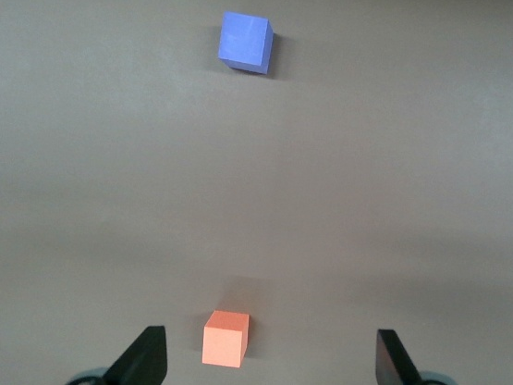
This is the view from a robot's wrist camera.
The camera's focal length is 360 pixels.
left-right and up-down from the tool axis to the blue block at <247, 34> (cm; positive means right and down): [-5.3, -24.8]
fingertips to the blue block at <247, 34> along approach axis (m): 0.340
